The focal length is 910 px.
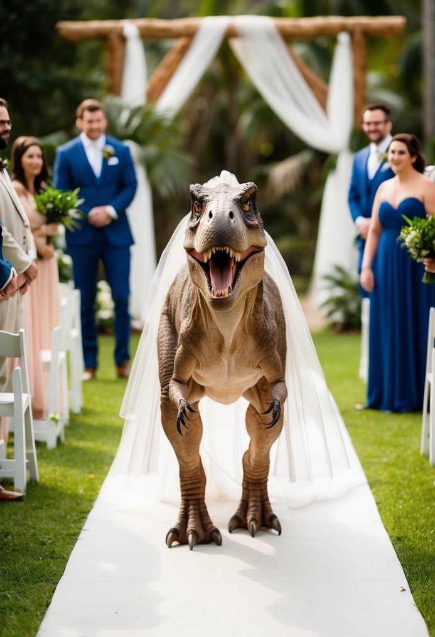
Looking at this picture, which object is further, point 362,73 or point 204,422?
point 362,73

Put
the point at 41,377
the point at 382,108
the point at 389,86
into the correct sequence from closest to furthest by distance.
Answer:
the point at 41,377 → the point at 382,108 → the point at 389,86

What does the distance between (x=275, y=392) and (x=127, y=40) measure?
954 cm

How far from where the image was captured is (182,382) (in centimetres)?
452

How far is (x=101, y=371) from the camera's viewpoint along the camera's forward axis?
33.0ft

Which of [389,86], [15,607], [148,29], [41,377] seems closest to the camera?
[15,607]

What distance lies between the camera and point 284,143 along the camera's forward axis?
81.0 feet

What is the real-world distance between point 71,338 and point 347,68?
723cm

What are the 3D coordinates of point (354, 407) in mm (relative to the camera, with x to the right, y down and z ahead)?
(1246, 805, 8268)

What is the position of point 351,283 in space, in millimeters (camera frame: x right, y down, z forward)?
(1985, -527, 13513)

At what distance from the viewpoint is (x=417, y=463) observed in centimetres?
635

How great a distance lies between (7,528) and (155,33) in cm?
947

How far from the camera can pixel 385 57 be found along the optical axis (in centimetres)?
2192

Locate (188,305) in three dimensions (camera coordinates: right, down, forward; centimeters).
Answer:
(-14, -7, 441)

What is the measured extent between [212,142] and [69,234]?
16.8 metres

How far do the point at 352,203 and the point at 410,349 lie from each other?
1619 mm

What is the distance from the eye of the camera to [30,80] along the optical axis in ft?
50.3

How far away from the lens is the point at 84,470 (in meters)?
6.24

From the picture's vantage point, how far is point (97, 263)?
9333 mm

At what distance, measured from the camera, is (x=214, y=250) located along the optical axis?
3.74 metres

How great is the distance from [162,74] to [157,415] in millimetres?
9292

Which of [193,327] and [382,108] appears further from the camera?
[382,108]

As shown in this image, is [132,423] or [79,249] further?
[79,249]
